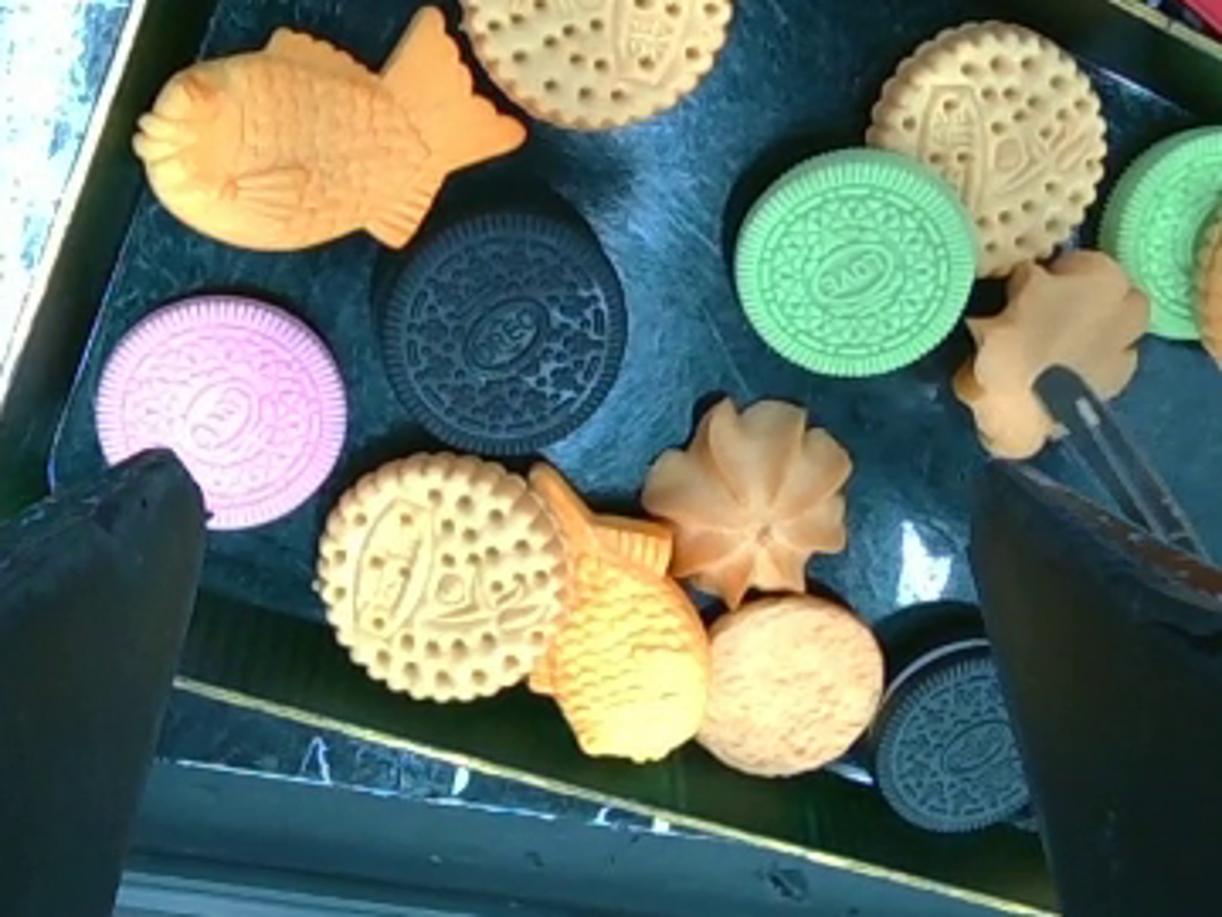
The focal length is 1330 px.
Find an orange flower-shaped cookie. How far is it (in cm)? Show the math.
Position in the image: (1043, 348)
Endpoints: (966, 407), (1132, 282)
Span in the image = sqrt((1132 - 966)^2 + (407 - 282)^2) = 208 px
Real span: about 4.1 cm
Distance = focal length * real span / span in the image = 1330 * 4.1 / 208 = 26.2 cm
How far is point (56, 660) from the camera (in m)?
0.108
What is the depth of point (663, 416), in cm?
26.4
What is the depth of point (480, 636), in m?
0.247
